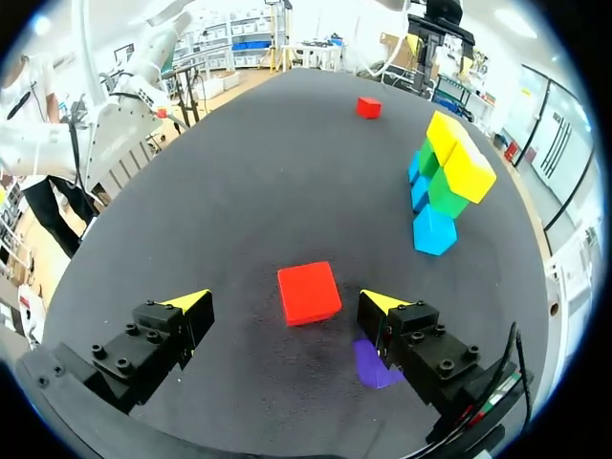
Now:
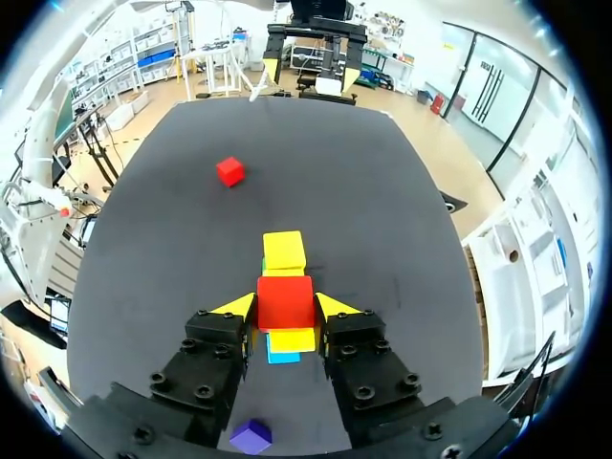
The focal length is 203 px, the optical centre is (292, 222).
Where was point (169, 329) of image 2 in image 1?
[295, 191]
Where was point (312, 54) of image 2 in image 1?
[403, 74]
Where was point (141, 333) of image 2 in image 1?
[247, 190]
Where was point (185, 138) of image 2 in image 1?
[316, 85]
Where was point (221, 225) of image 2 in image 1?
[363, 135]
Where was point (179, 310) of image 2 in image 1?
[314, 177]
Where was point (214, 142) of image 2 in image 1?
[345, 93]
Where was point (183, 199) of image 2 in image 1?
[322, 113]
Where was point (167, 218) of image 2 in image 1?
[306, 119]
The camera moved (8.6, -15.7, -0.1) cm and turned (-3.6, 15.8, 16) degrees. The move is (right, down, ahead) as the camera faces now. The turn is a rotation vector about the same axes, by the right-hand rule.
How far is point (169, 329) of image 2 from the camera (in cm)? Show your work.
Same point in image 1: (295, 191)
Lens distortion: too large to triangulate
Estimated depth ≈ 17.8 cm
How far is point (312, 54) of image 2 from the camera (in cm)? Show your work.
Same point in image 1: (403, 74)
Lens distortion: too large to triangulate
Estimated depth ≈ 246.5 cm
